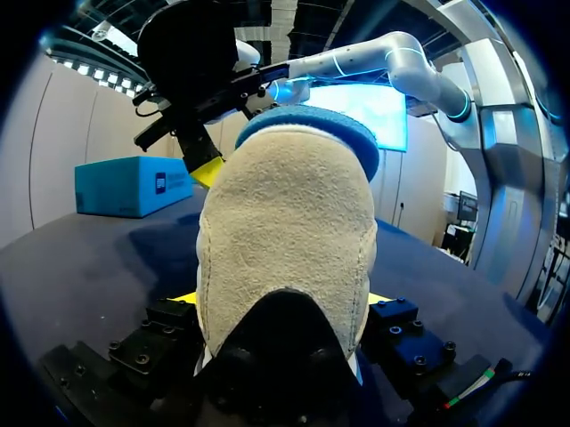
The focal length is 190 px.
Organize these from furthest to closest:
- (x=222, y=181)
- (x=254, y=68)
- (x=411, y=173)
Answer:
(x=411, y=173) > (x=254, y=68) > (x=222, y=181)

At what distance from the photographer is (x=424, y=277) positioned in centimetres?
19.3

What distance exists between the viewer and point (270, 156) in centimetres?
6.9

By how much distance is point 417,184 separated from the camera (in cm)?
208.4

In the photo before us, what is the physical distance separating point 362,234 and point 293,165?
3.7 centimetres

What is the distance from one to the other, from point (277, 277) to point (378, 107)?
1.819 metres

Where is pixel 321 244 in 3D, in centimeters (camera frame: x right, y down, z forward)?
(1.3, 0.9, 6.6)

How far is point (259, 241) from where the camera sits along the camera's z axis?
66 mm

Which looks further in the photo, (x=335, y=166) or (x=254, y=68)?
(x=254, y=68)

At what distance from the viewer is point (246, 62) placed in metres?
0.108

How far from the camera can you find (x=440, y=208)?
2.118 m

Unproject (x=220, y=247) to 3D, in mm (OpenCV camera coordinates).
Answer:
(-24, 11, 68)

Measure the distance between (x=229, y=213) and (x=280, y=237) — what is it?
0.87 inches

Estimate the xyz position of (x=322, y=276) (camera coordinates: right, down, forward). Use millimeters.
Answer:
(14, 21, 64)

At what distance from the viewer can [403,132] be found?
1.237 m

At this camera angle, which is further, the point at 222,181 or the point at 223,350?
the point at 222,181

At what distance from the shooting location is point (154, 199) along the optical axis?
1.290 feet

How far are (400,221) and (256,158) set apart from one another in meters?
2.676

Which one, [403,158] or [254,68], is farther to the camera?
[403,158]

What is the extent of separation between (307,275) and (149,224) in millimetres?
370

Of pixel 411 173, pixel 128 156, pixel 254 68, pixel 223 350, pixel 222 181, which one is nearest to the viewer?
pixel 223 350

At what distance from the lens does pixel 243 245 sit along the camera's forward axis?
0.066 m

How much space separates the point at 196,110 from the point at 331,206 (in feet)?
0.405
